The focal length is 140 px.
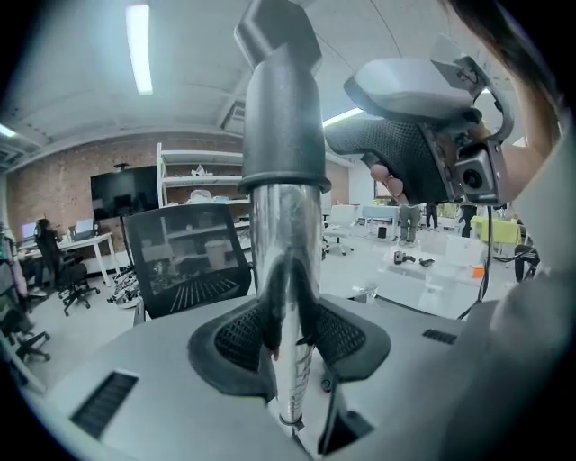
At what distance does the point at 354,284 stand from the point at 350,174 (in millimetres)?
6643

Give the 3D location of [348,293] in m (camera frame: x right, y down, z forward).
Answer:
(0.706, 0.750, 1.393)

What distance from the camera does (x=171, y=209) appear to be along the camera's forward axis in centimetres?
53.4

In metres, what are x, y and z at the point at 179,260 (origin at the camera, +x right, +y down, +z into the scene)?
(-0.480, 0.145, 0.513)

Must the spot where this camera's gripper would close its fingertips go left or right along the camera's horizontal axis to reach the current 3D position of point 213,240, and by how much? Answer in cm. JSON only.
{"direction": "left", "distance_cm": 37.5}

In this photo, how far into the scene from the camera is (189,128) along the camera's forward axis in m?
2.152

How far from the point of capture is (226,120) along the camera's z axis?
2424mm

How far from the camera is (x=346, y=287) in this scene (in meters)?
1.522

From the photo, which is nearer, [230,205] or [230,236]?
[230,236]

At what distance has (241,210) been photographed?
316.2 centimetres

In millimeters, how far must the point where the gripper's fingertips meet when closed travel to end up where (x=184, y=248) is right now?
646

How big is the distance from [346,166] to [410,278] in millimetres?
6467

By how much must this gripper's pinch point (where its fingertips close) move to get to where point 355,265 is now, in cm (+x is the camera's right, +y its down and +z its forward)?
(111.3, 55.4, 196.1)

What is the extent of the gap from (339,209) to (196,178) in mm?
2808

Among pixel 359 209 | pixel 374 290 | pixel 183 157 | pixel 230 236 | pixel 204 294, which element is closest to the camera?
pixel 204 294

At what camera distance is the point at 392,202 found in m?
5.372

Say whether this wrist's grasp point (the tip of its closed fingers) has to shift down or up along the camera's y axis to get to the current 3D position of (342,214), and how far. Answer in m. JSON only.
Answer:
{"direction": "up", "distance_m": 0.336}

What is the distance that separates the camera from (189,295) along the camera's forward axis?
503 millimetres

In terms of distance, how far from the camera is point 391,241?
3.065 m

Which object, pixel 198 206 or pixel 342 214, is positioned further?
pixel 342 214

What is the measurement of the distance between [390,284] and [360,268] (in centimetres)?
76.4

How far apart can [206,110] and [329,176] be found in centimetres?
488.4

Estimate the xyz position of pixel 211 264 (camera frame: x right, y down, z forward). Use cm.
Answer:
(-36.8, 17.5, 60.5)

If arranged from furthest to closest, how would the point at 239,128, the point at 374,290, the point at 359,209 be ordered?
the point at 359,209, the point at 239,128, the point at 374,290

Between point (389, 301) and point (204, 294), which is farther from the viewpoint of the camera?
point (389, 301)

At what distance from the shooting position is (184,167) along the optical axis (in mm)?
2300

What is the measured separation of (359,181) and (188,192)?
718.8cm
